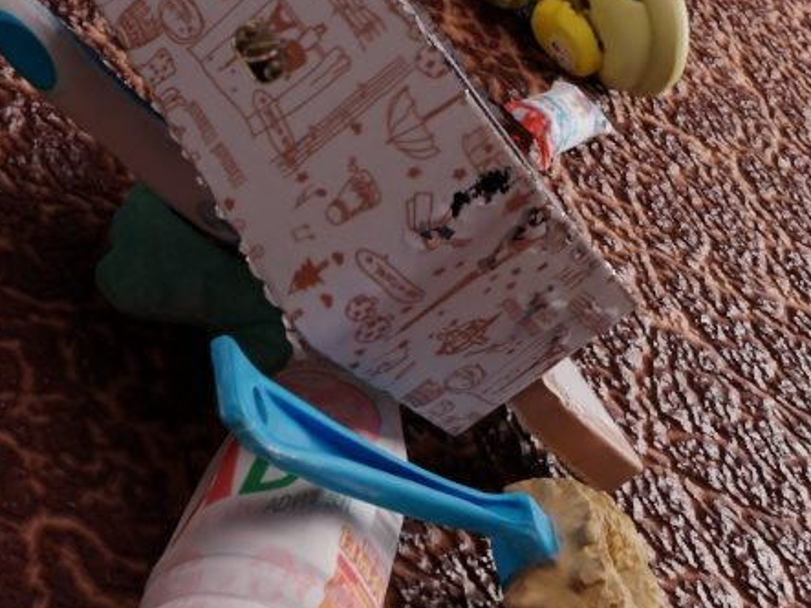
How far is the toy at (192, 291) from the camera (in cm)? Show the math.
Edge pixels: (109, 232), (287, 362)
Actual span ≈ 7.9 cm
Span in the image = √((287 - 109)² + (362 - 232)²) = 220 px
Focal length ≈ 1680 px
Depth = focal length × actual span / span in the image = 1680 × 7.9 / 220 = 60.3 cm
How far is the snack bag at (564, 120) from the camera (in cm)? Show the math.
Edge pixels: (518, 148), (594, 101)
Actual span ≈ 4.5 cm
Span in the image = √((594 - 518)² + (148 - 101)²) = 89 px
Depth = focal length × actual span / span in the image = 1680 × 4.5 / 89 = 84.9 cm
